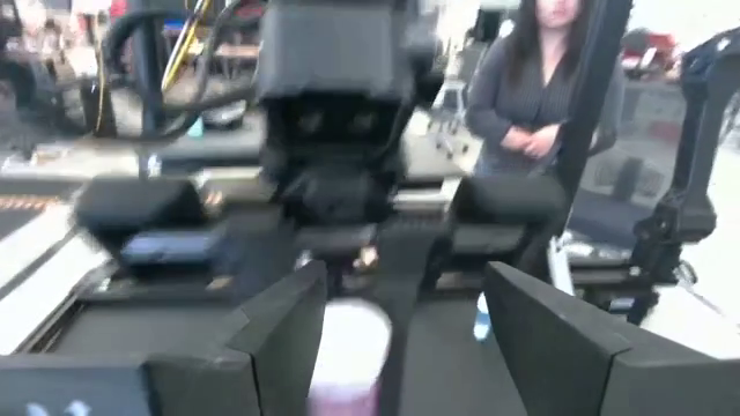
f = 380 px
Question: How far does pixel [110, 124] lie from the point of view of this shot?
Answer: about 3756 millimetres

Question: farther from camera: pixel [667, 238] or pixel [15, 168]?
Answer: pixel [15, 168]

Question: I need to know: is pixel [339, 99] nearer the camera than pixel [14, 151] is?
Answer: yes

Question: Which is farther from the spot the photo was taken from, pixel [396, 269] or pixel [520, 254]?
Answer: pixel [520, 254]

Question: Estimate the distance that separates pixel [110, 124] and pixel [14, 151].
Answer: about 791 millimetres

